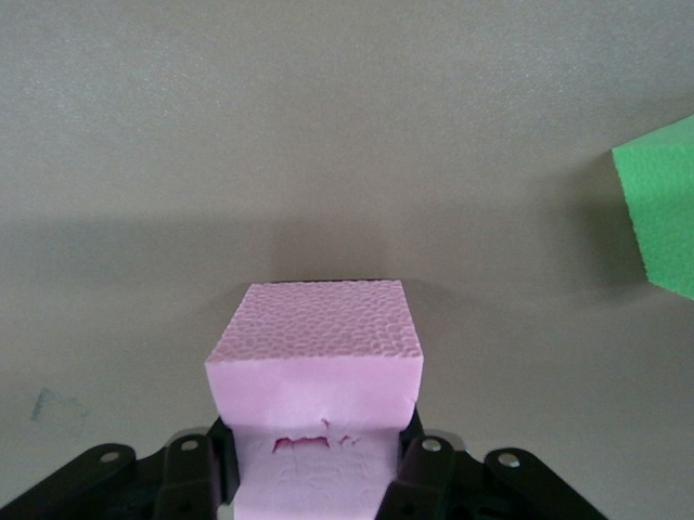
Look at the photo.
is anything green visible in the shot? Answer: yes, at the right edge
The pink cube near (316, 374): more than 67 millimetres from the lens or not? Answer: Yes
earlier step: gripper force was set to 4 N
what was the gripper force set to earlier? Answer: 4 N
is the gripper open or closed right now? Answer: it's closed around a pink block.
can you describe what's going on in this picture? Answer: a black gripper has a pink foam-like block between its fingers, with some torn spots on the block's front. a green block sits at the right edge, partly cut off, and the background is a plain greyish surface with soft shadows.
